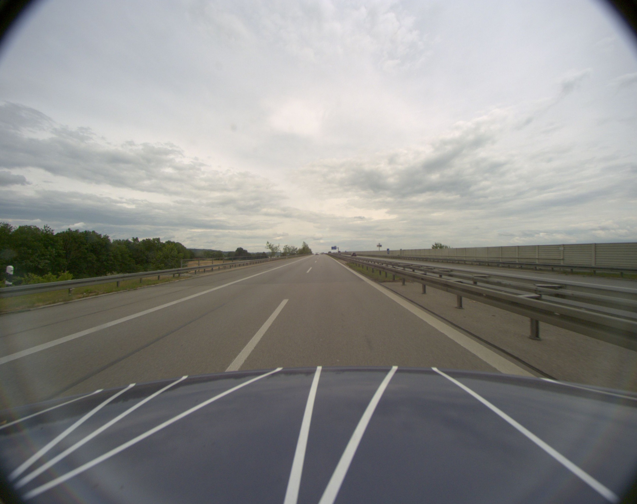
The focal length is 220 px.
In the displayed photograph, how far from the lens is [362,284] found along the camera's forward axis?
1083 centimetres

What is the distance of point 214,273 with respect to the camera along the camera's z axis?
62.7 feet

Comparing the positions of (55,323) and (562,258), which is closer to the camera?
(55,323)

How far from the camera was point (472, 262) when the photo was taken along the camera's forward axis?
26369 millimetres

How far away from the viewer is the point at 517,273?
18.6 meters

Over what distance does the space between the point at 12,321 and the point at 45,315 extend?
1.93 ft

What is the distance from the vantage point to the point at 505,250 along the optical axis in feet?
76.6

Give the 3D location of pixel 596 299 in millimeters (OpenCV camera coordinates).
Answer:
(9667, 1567, 7822)

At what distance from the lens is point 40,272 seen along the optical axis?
6063cm

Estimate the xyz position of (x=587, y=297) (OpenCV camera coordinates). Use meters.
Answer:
(9.69, 1.56, 8.09)

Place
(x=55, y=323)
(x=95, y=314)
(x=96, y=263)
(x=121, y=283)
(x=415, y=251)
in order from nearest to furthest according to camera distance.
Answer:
(x=55, y=323)
(x=95, y=314)
(x=121, y=283)
(x=415, y=251)
(x=96, y=263)

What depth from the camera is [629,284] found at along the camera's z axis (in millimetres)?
12328

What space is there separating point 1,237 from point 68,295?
79.1 meters

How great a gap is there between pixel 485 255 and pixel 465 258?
3803mm

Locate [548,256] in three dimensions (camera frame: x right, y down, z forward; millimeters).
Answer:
(19311, 169, 18851)

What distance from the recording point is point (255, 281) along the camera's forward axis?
534 inches

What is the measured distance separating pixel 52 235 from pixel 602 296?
10446 cm

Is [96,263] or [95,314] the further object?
[96,263]

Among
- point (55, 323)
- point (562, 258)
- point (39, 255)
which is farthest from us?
point (39, 255)

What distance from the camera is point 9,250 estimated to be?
53836 millimetres

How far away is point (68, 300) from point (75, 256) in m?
91.7

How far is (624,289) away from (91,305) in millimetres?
22225

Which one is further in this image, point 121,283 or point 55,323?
point 121,283
